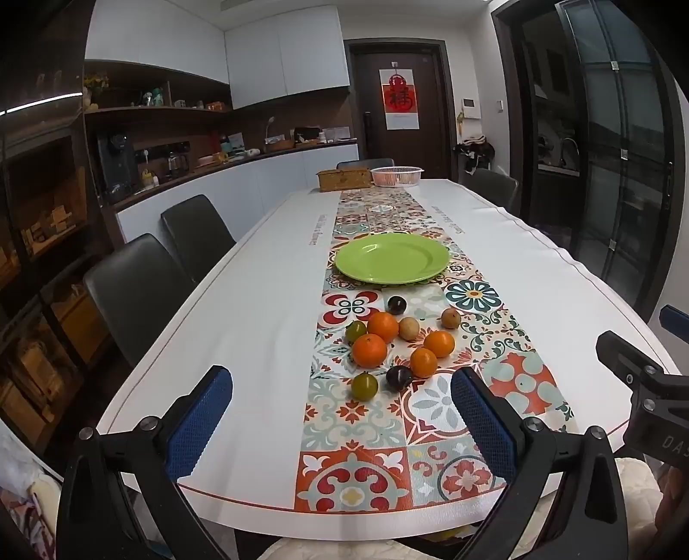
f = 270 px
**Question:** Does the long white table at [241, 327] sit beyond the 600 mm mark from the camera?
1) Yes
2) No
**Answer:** 2) No

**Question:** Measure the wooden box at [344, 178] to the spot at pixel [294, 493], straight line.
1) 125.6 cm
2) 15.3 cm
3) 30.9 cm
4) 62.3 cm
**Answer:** 1) 125.6 cm

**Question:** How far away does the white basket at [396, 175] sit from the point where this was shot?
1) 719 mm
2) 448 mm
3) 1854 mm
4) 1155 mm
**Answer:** 4) 1155 mm

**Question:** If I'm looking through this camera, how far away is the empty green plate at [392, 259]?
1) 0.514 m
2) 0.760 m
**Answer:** 1) 0.514 m

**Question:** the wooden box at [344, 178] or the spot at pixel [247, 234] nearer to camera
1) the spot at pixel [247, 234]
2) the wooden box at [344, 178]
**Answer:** 1) the spot at pixel [247, 234]

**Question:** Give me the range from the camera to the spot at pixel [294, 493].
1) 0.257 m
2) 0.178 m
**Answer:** 2) 0.178 m

